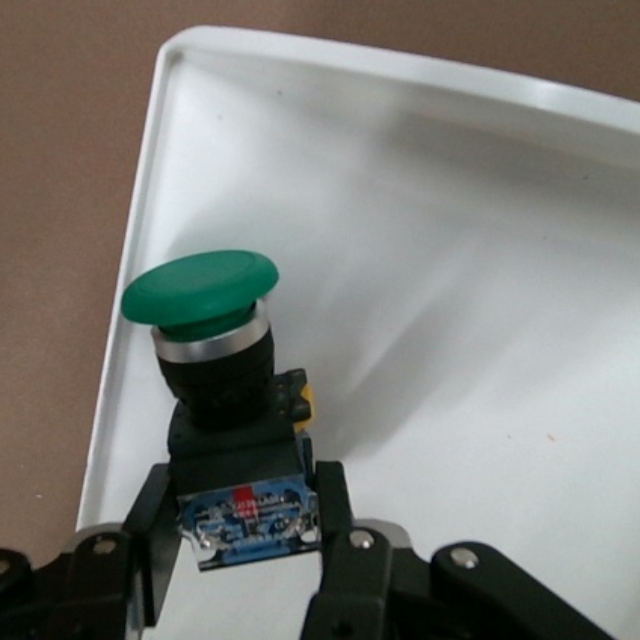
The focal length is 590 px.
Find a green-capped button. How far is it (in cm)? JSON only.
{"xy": [198, 296], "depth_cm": 13.1}
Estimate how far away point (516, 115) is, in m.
0.143
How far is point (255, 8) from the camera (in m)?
0.217
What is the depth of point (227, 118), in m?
0.147
